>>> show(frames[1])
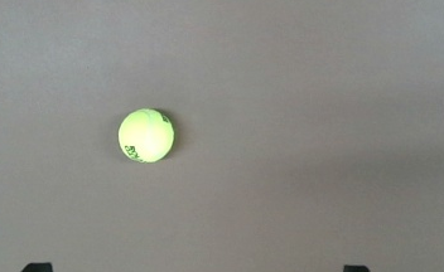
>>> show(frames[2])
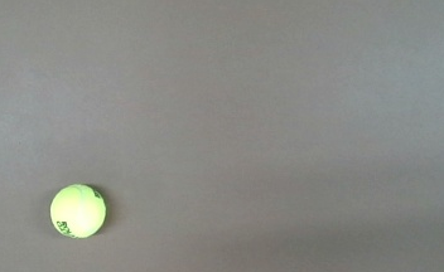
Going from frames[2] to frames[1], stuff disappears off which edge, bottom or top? top
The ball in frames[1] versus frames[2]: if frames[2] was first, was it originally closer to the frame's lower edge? yes
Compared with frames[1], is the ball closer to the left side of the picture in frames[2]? yes
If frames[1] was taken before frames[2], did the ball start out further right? yes
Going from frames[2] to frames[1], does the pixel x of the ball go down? no
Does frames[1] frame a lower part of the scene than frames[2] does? yes
